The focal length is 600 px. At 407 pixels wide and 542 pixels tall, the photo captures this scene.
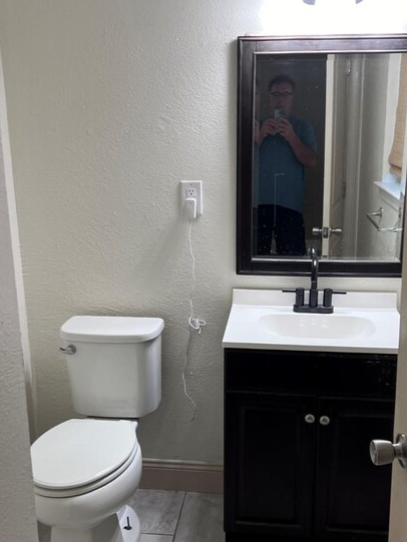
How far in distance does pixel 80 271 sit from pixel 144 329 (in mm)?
397

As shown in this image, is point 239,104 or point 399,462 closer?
point 399,462

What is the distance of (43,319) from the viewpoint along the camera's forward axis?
2469 mm

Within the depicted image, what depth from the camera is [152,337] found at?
2197 millimetres

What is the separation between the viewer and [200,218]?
7.57 feet

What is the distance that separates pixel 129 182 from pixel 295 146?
0.64m

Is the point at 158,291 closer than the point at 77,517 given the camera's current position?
No

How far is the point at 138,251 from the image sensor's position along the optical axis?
2361mm

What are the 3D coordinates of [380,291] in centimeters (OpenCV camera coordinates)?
(68, 8, 227)

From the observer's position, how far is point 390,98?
6.97 feet

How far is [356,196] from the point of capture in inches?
86.6

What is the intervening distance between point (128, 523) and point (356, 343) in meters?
1.07

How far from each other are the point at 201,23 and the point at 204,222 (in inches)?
27.9

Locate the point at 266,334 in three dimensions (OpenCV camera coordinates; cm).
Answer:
(21, 21, 202)

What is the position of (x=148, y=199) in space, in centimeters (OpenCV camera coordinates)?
(-21, -27, 232)

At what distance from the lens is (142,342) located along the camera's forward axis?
2181 millimetres

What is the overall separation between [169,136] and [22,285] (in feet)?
2.78

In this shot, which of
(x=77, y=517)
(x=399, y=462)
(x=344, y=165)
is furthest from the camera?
(x=344, y=165)

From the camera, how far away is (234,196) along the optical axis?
228cm

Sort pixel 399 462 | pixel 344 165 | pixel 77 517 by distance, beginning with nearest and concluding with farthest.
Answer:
pixel 399 462 → pixel 77 517 → pixel 344 165

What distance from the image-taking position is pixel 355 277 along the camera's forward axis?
2.27m

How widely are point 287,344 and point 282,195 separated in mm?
621
